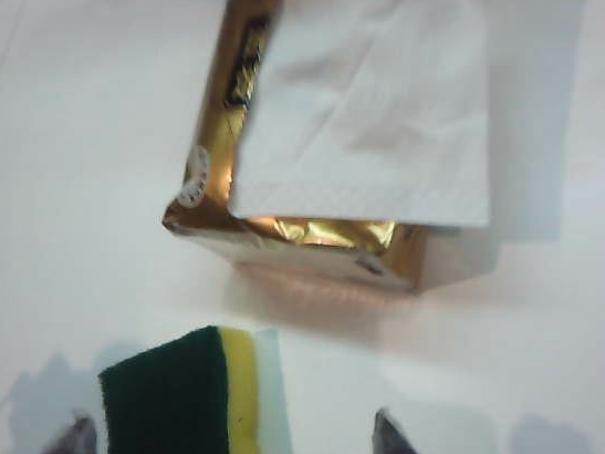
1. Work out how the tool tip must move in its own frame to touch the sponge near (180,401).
left by 3.6 cm / down by 9.2 cm / forward by 7.8 cm
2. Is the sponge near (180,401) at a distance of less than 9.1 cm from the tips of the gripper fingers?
no
